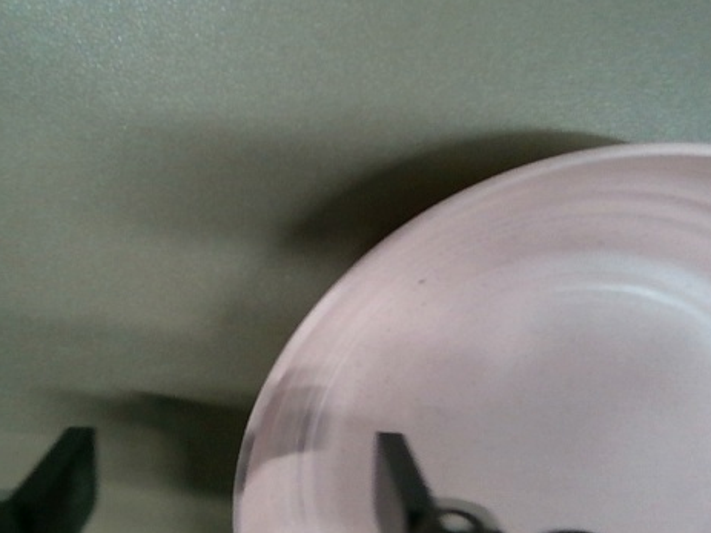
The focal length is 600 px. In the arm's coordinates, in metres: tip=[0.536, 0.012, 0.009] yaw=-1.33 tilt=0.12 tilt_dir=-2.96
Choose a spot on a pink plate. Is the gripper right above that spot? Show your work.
Pink plate: at (545, 380)
Spot straight below the gripper: (234, 473)
Gap right in the image ≈ 0.090 m
Gap up in the image ≈ 0.019 m
Image right, in the arm's axes = (cos(yaw), sin(yaw)) = (cos(-1.33), sin(-1.33)) = (0.238, -0.971)
Image up, in the arm's axes = (-sin(yaw), cos(yaw)) = (0.971, 0.238)
Move = gap right × image right + gap up × image up = 0.090 × (0.238, -0.971) + 0.019 × (0.971, 0.238) = (0.040, -0.083) m
Target = tip + move = (0.536, 0.012) + (0.040, -0.083) = (0.576, -0.071) m
Distance to move = √(0.040² + (-0.083)²) = 0.092 m
Lined up (within 0.02 m)? 0.092 ≥ 0.02, so no
